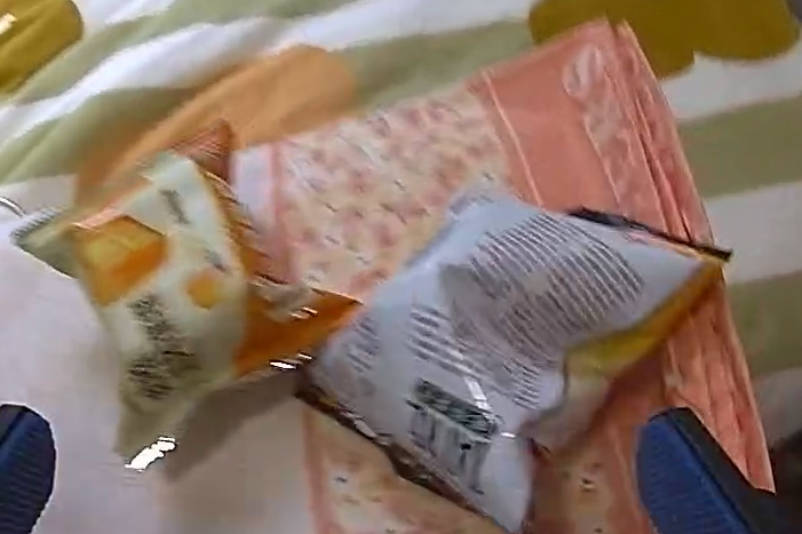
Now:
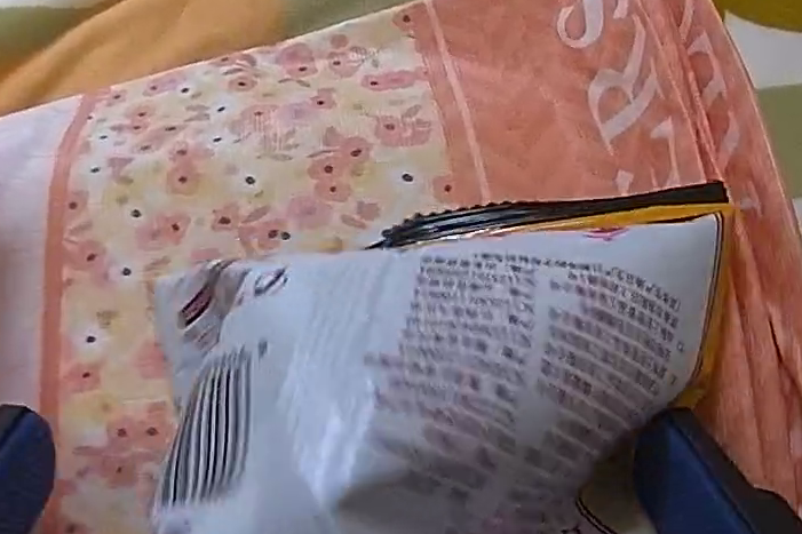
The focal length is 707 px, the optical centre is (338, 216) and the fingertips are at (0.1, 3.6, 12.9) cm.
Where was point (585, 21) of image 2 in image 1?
[581, 81]
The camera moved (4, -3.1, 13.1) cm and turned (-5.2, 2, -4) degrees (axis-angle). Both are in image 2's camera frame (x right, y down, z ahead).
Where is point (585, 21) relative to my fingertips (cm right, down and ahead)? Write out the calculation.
In image 1: (581, 81)
Lens distortion: too large to triangulate
Depth ≈ 18.0 cm
Right of the camera ≈ 6.8 cm
Down from the camera ≈ -5.4 cm
From the fingertips = (right, down, depth) - fingertips = (6.8, -5.4, 18.0) - (0.1, 3.6, 12.9) = (6.7, -9.0, 5.1) cm
If I closed now, would that point be between the fingertips? no
